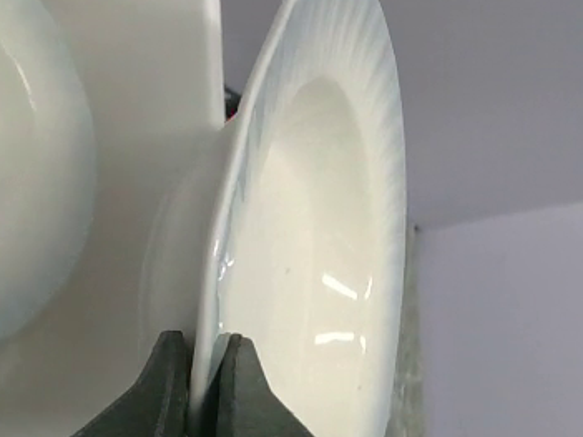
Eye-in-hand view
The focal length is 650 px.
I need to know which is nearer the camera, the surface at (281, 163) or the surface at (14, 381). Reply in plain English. In the comparison between the surface at (281, 163) and the surface at (14, 381), the closer to the camera is the surface at (281, 163).
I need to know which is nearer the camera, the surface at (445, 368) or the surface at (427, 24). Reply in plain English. In the comparison between the surface at (445, 368) and the surface at (427, 24), the closer to the camera is the surface at (427, 24).
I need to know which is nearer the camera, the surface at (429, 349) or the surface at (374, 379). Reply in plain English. In the comparison between the surface at (429, 349) and the surface at (374, 379), the closer to the camera is the surface at (374, 379).
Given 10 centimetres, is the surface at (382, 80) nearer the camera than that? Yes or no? No.
